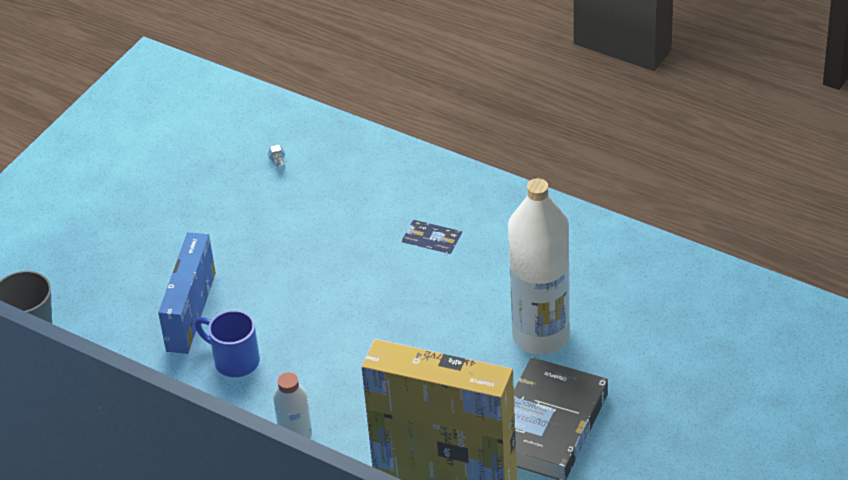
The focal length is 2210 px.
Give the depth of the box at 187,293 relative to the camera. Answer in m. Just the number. 3.35
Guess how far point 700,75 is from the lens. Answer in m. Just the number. 4.73
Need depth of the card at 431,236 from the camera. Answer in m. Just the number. 3.53
